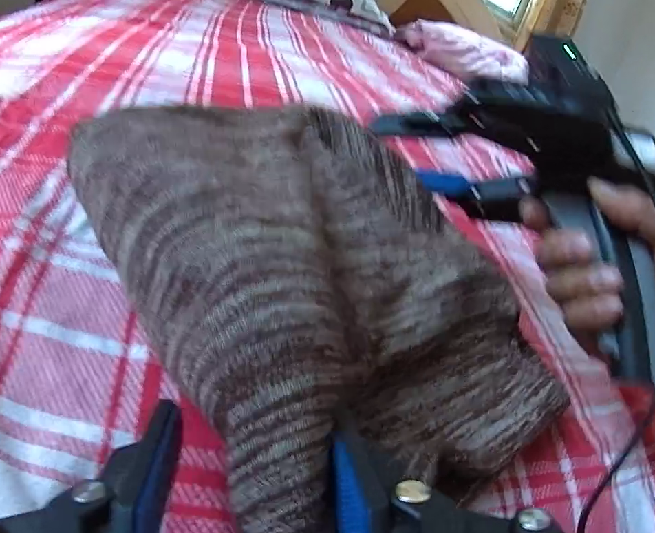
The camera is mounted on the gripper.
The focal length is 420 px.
Query: farther from camera: the spot at (484,123) than the spot at (42,299)?
Result: yep
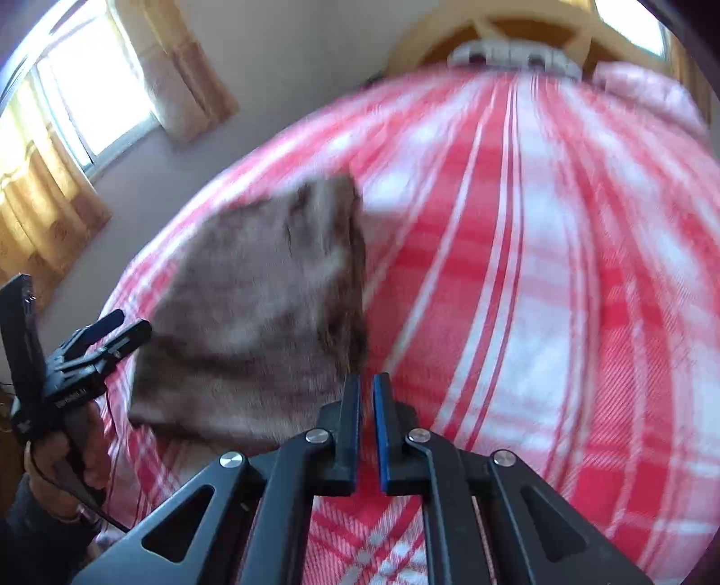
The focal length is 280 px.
Query: farther from camera: the spot at (366,538) than the spot at (173,229)?
Result: nope
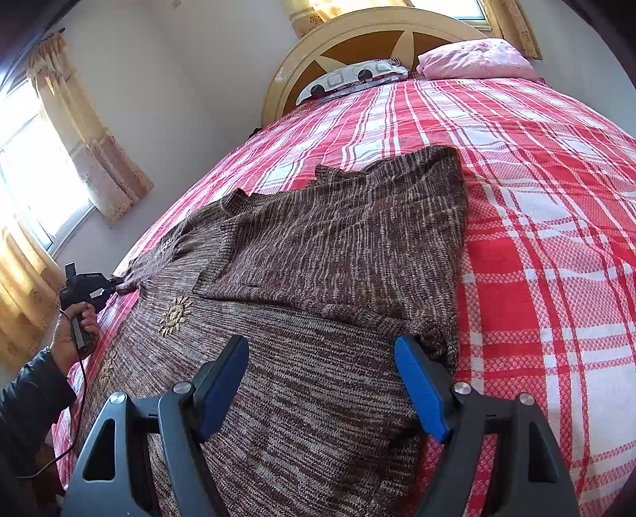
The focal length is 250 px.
Query: farther from camera: the spot at (395,314) than the spot at (150,161)?
Result: nope
